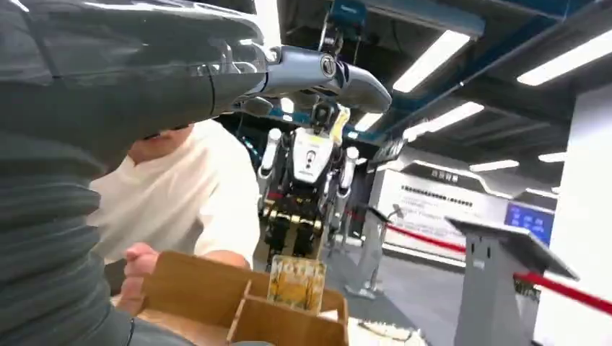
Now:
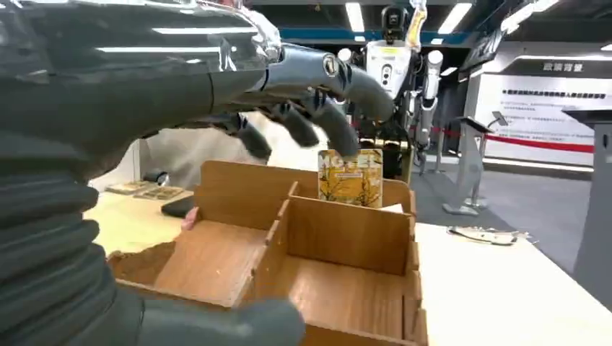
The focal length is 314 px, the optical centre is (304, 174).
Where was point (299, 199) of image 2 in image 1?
[254, 300]
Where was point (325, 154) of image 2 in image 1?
[280, 261]
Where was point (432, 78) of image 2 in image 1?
[348, 170]
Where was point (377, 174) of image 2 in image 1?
[319, 283]
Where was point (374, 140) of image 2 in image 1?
[290, 217]
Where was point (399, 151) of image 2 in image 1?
[312, 231]
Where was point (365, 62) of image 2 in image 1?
[292, 145]
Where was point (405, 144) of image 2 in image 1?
[318, 224]
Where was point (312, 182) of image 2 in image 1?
[263, 283]
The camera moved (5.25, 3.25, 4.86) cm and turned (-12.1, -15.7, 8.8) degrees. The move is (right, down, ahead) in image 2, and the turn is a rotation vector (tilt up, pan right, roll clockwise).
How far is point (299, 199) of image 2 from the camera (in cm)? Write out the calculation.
Match in image 1: (254, 300)
Lens distortion: small
Corrected for the turn = (254, 300) rotated by (12.1, 15.7, -8.8) degrees = (355, 227)
Shift in x = 355 - 299 = 56 px
Pixels from centre = 355 - 304 = 51 px
Depth = (focal length * move right - pixels from centre * move ahead) / shift = (314 * 5.25 - 51 * 4.86) / 56 = (1648.5 - 247.86) / 56 = 1400.64 / 56 = 25.0 cm
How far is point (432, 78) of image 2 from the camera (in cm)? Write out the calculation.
Match in image 1: (348, 170)
Lens distortion: small
Corrected for the turn = (348, 170) rotated by (12.1, 15.7, -8.8) degrees = (438, 84)
Shift in x = 438 - 432 = 6 px, too small to triangulate
Estimated depth ~ 194.6 cm
